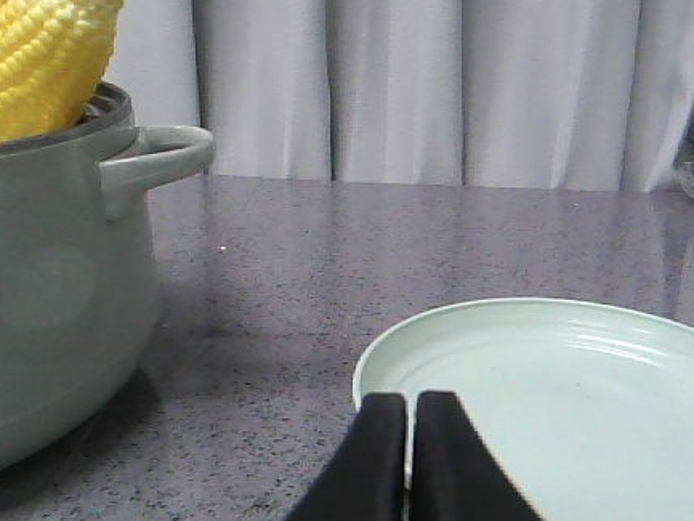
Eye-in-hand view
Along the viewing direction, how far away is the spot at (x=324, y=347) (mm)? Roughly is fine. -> 439
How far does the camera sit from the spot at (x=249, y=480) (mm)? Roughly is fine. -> 327
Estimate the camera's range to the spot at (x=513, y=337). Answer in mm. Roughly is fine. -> 414
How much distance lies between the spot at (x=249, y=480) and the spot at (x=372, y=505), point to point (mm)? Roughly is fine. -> 254
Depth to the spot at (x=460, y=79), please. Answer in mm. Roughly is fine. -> 728
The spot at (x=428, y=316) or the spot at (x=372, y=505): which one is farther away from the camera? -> spot at (x=428, y=316)
